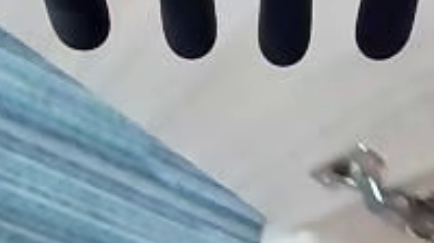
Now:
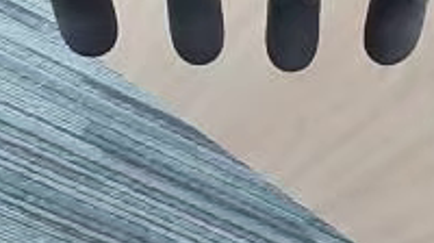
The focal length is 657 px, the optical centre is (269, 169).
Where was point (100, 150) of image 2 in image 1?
out of view
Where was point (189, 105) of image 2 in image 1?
out of view
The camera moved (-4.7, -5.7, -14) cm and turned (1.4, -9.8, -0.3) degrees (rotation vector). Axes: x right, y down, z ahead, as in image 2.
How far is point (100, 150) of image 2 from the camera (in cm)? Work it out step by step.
Same point in image 1: out of view, so can't triangulate
Depth ≈ 63.1 cm
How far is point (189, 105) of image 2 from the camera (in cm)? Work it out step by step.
Same point in image 1: out of view, so can't triangulate
Depth ≈ 58.7 cm
